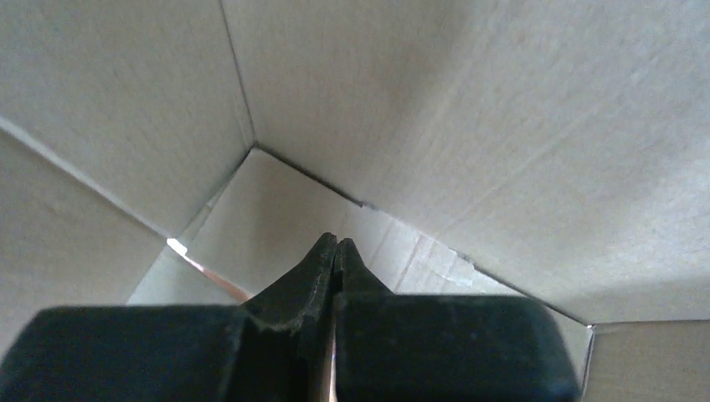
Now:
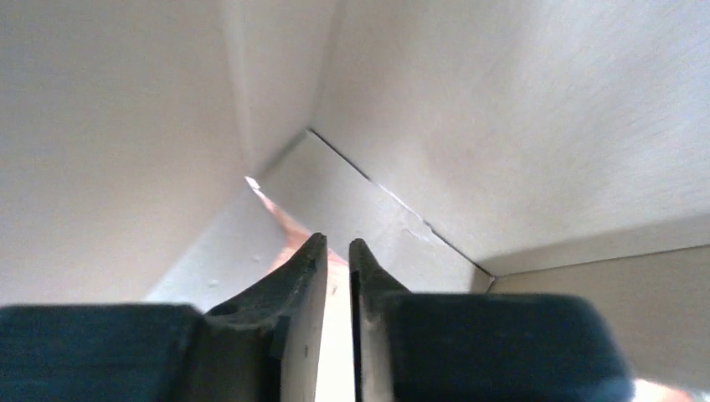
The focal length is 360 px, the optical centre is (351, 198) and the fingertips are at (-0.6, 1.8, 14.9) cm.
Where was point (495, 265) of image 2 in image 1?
[579, 310]
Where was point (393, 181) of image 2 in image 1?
[399, 203]
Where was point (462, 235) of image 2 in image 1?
[519, 273]
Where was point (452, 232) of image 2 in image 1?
[506, 268]
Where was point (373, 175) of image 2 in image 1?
[366, 198]
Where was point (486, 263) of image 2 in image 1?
[567, 308]
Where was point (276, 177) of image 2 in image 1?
[225, 207]
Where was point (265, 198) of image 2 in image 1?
[195, 263]
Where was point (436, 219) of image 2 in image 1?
[479, 252]
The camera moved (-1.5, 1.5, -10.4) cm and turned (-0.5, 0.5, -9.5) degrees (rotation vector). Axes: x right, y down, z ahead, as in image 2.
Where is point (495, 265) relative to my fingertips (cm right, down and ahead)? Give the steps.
Same point in image 1: (579, 310)
Lens distortion: small
Without the rotation = (579, 310) rotated by (0.5, -0.5, 9.5) degrees = (553, 341)
Shift in y = 341 - 265 = 76 px
Pixels from centre = 341 - 198 = 143 px
Depth = (focal length * move down - pixels from centre * move ahead) / shift = (360 * 1.5 - 143 * (-10.4)) / 76 = (540 - (-1487.2)) / 76 = 2027.2 / 76 = 26.7 cm
Right of the camera = (x - centre x) * depth / focal length = (495 - 351) * 26.7 / 360 = 10.7 cm
Down from the camera = (y - centre y) * depth / focal length = (265 - 198) * 26.7 / 360 = 5.0 cm
From the fingertips = (right, down, depth) - fingertips = (10.7, 5.0, 26.7) - (-0.6, 1.8, 14.9) = (11.3, 3.2, 11.8) cm
Between the fingers? no
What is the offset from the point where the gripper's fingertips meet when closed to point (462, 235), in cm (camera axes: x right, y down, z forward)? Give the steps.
Same point in image 1: (519, 273)
Lens distortion: small
Without the rotation = (519, 273) rotated by (0.5, -0.5, 9.5) degrees = (501, 296)
Shift in y = 296 - 235 = 61 px
Pixels from centre = 296 - 198 = 98 px
Depth = (focal length * move down - pixels from centre * move ahead) / shift = (360 * 1.5 - 98 * (-10.4)) / 61 = (540 - (-1019.2)) / 61 = 1559.2 / 61 = 25.6 cm
Right of the camera = (x - centre x) * depth / focal length = (462 - 351) * 25.6 / 360 = 7.9 cm
Down from the camera = (y - centre y) * depth / focal length = (235 - 198) * 25.6 / 360 = 2.6 cm
From the fingertips = (right, down, depth) - fingertips = (7.9, 2.6, 25.6) - (-0.6, 1.8, 14.9) = (8.5, 0.8, 10.7) cm
Between the fingers? no
